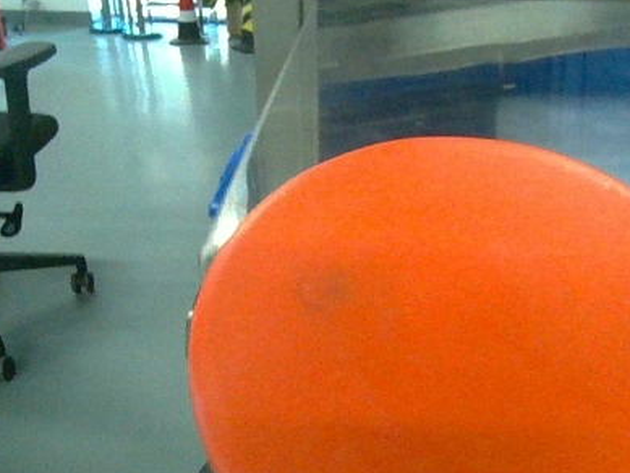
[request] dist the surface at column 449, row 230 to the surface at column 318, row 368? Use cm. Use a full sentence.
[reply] A straight line from the surface at column 449, row 230 to the surface at column 318, row 368 would be 1.9 centimetres long.
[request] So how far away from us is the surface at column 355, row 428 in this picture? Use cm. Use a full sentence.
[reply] The surface at column 355, row 428 sits 6.0 centimetres from the camera.
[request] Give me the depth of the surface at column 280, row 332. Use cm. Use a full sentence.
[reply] The surface at column 280, row 332 is at a depth of 6.3 centimetres.
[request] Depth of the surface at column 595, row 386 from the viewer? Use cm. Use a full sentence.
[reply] Seen from the camera, the surface at column 595, row 386 lies at a depth of 6.0 centimetres.
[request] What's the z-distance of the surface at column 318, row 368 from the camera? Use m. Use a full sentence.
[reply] The estimated depth of the surface at column 318, row 368 from the camera is 0.062 metres.
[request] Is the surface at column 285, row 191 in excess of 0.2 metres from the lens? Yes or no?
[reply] No
